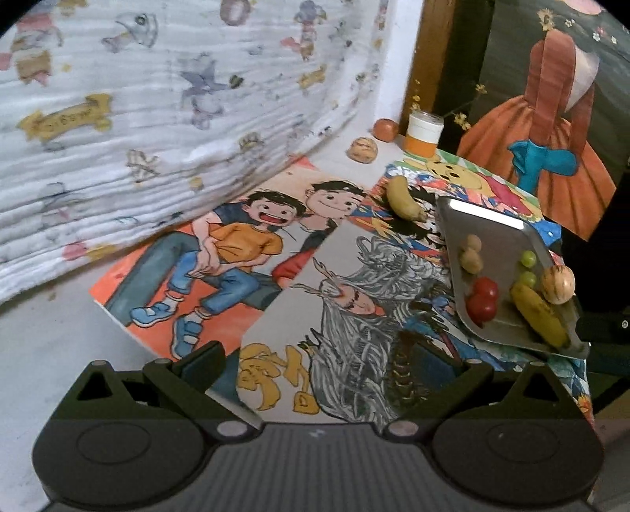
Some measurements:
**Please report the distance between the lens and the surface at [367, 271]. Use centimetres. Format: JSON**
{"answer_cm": 29}

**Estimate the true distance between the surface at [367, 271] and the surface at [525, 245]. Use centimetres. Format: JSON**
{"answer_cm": 31}

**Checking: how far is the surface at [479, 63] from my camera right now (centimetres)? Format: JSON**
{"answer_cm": 62}

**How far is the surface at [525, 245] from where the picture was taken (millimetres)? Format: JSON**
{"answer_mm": 388}

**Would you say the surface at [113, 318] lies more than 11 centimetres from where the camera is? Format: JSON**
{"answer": true}

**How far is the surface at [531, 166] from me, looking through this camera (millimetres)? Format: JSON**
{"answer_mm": 715}

